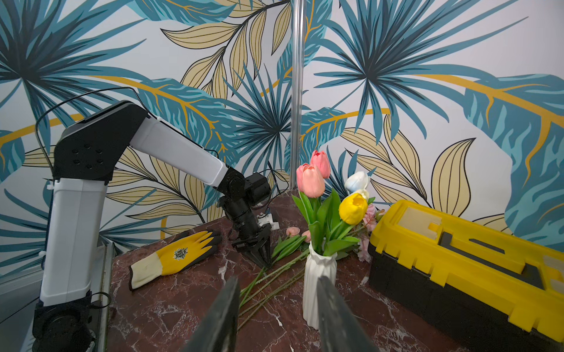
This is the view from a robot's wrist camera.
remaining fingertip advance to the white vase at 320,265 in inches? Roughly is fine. Roughly 7 inches ahead of the tips.
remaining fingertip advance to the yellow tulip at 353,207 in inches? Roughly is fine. Roughly 6 inches ahead of the tips.
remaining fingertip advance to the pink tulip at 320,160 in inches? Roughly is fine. Roughly 9 inches ahead of the tips.
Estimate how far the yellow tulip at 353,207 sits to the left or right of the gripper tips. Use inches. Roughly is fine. It's 4 inches to the right.
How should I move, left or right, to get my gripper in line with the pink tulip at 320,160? Right.
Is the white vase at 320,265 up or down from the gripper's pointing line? Move down.
